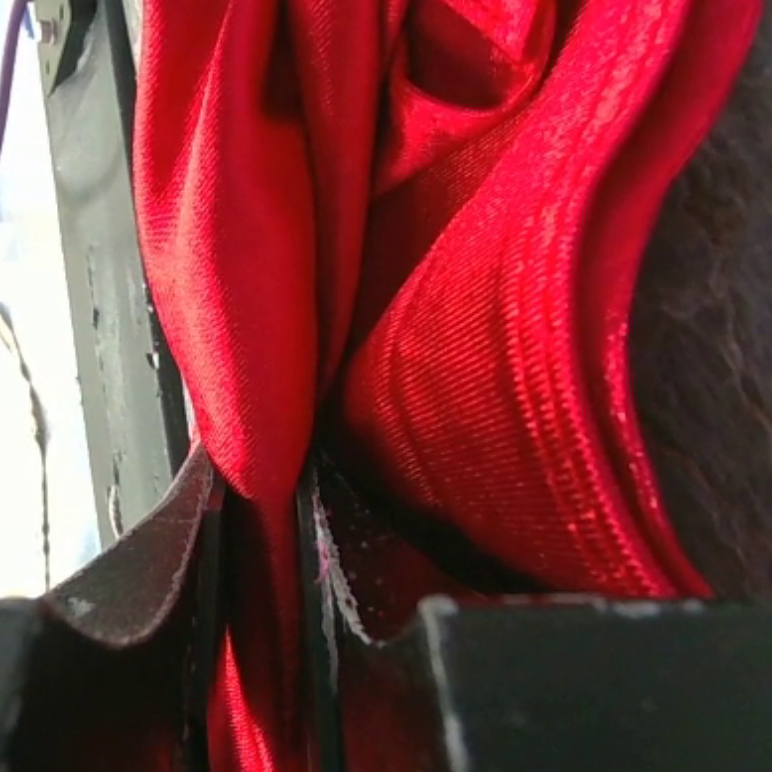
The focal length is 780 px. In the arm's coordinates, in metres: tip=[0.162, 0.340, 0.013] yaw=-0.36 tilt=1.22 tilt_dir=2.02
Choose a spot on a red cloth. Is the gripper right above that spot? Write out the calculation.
Red cloth: pixel (431, 90)
Where the gripper would land: (313, 452)
Gap right in the image ≈ 0.045 m
Gap up in the image ≈ 0.061 m
Image right, in the arm's axes = (cos(yaw), sin(yaw)) = (cos(-0.36), sin(-0.36)) = (0.936, -0.352)
Image up, in the arm's axes = (-sin(yaw), cos(yaw)) = (0.352, 0.936)
Move = gap right × image right + gap up × image up = 0.045 × (0.936, -0.352) + 0.061 × (0.352, 0.936) = (0.064, 0.041) m
Target = tip + move = (0.162, 0.340) + (0.064, 0.041) = (0.226, 0.381) m
Length of the move = √(0.064² + 0.041²) = 0.076 m
Lined up (within 0.02 m)? 0.076 ≥ 0.02, so no
